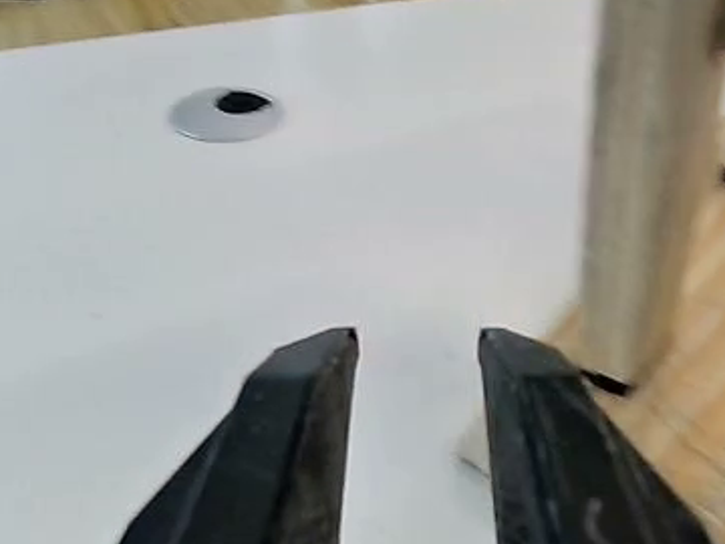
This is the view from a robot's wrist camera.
Q1. I need to know which of point (246, 152) and point (502, 472) is farther from the camera.
A1. point (246, 152)

Q2. I want to know how far point (214, 91) is from point (460, 480).
A2. roughly 29.6 centimetres

Q3. What's the distance to point (500, 351) from the camera position?
A3. roughly 8.3 centimetres

Q4. Point (214, 91) further away than point (172, 156)? Return a boolean.
A4. true

